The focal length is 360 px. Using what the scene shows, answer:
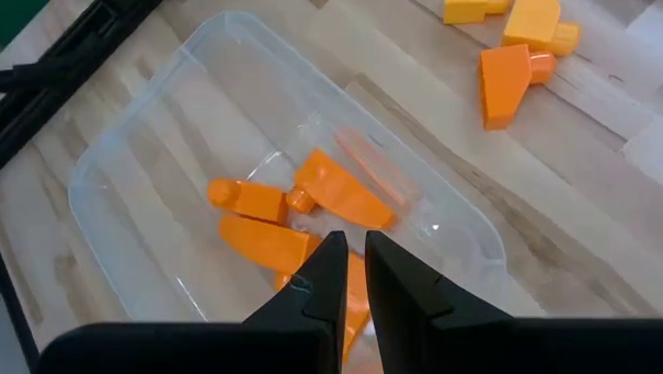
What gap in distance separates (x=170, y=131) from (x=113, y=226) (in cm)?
13.4

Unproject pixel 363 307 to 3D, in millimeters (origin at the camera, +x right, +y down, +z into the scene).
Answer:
(26, 98, 288)

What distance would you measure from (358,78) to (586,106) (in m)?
0.208

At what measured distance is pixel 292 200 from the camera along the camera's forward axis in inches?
13.10

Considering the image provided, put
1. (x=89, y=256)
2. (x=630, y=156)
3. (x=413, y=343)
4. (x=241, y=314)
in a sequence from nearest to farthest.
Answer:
(x=413, y=343) → (x=630, y=156) → (x=241, y=314) → (x=89, y=256)

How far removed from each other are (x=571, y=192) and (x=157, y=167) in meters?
0.429

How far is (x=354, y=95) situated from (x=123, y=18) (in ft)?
1.134

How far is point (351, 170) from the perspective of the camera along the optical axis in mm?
354

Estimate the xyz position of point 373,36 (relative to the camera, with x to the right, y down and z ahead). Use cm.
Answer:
(4.4, -16.0, 37.9)

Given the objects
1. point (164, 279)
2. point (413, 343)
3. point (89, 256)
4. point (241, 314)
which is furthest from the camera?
point (89, 256)

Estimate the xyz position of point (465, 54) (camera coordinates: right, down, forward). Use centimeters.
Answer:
(13.0, -12.9, 34.6)

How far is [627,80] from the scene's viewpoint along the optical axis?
29.9cm

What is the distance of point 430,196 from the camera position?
0.326 m

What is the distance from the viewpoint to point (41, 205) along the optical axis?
0.468m

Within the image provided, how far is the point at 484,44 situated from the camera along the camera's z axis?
0.342 m

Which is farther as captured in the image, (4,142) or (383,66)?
(4,142)

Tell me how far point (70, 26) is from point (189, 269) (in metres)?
0.394

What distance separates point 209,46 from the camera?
0.443m

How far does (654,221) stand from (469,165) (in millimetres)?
141

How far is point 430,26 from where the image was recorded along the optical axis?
362 mm

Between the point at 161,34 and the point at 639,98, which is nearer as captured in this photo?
the point at 639,98

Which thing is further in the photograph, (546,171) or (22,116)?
(22,116)

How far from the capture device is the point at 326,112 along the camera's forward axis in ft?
1.233
